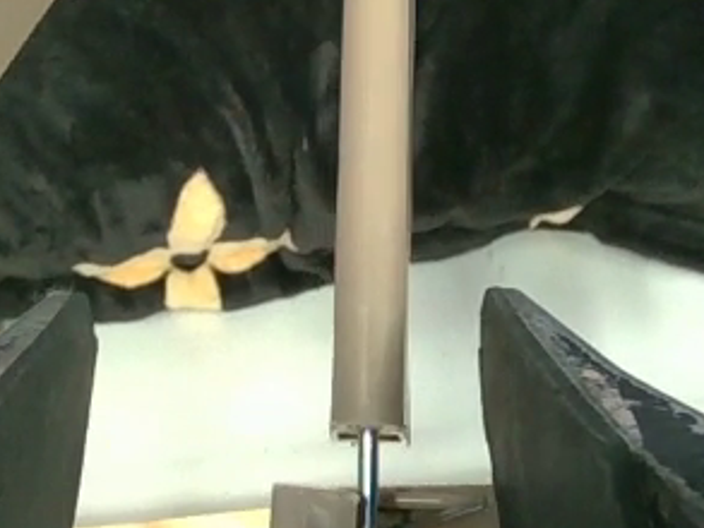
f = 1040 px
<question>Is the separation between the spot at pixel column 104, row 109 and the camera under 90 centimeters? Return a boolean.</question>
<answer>true</answer>
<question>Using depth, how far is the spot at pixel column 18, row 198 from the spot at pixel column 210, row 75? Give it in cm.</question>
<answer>12.3 centimeters</answer>
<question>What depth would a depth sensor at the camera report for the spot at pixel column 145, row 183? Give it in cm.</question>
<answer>54.4 centimeters</answer>
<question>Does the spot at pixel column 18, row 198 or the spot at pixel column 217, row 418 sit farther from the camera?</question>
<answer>the spot at pixel column 217, row 418</answer>
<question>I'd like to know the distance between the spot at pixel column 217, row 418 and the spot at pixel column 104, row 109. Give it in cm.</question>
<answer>20.7 centimeters</answer>
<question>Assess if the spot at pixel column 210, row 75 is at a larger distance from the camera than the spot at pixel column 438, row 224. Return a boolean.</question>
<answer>false</answer>
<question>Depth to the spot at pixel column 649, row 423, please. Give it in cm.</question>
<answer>9.6 centimeters</answer>
